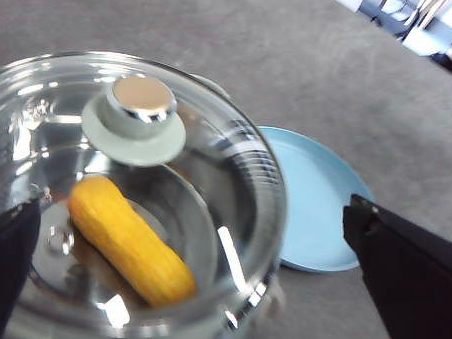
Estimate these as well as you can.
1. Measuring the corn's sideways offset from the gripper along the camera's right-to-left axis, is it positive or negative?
positive
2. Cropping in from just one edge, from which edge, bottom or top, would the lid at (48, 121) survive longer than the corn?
bottom
